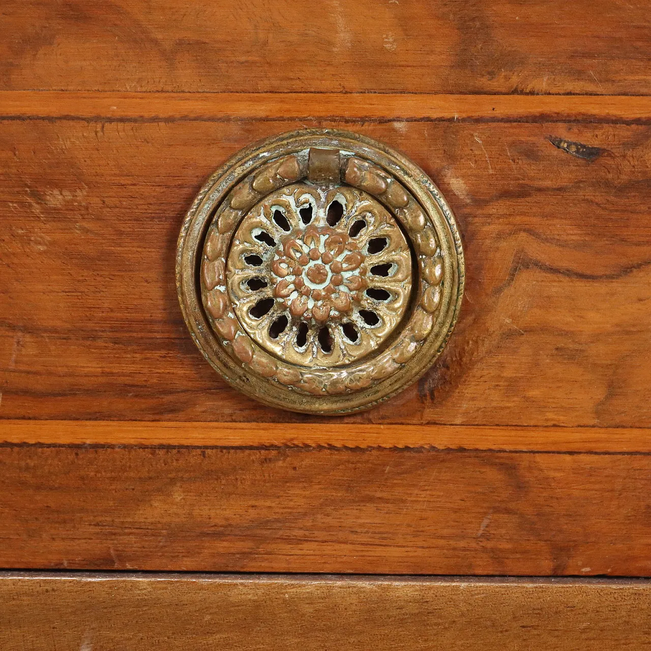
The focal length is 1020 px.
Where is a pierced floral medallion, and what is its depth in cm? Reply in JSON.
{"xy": [319, 272], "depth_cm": 22.7}
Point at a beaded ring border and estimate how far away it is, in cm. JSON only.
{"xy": [332, 170], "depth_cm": 22.6}
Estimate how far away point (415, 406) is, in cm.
23.8
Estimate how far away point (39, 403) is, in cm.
23.8
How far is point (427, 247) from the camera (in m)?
0.23
